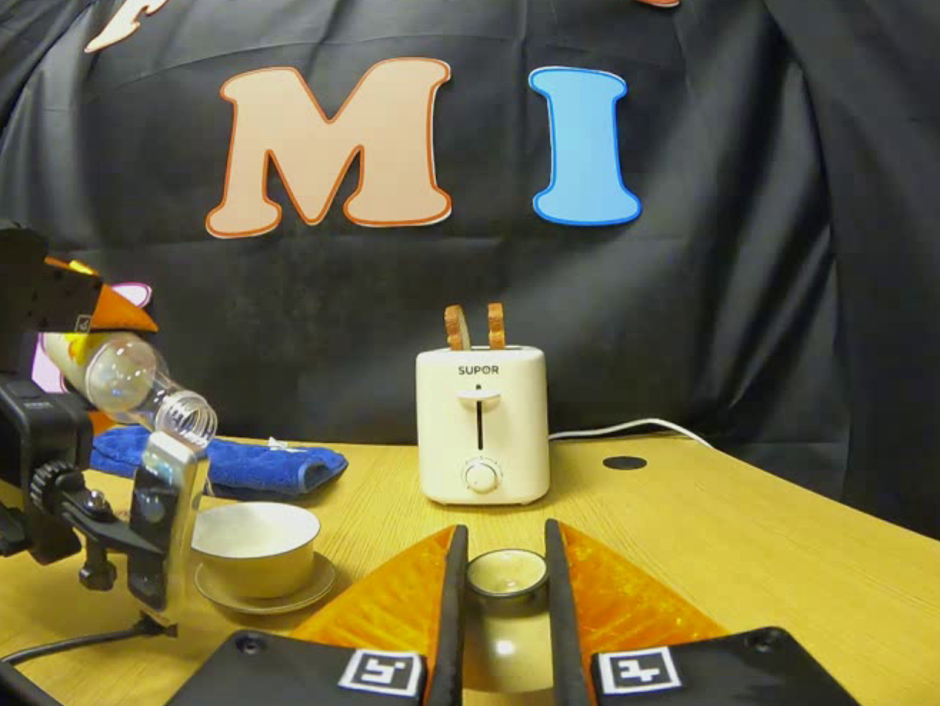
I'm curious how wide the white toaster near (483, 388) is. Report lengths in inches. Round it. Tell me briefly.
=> The width of the white toaster near (483, 388) is 5 in.
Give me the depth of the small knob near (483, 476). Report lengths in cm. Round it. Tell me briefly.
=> The small knob near (483, 476) sits 43 cm from the camera.
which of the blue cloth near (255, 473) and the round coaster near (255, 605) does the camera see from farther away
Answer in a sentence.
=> When the blue cloth near (255, 473) and the round coaster near (255, 605) are compared by camera distance, the farther is the blue cloth.
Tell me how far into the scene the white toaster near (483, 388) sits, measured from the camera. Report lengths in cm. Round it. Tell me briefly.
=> The depth of the white toaster near (483, 388) is 45 cm.
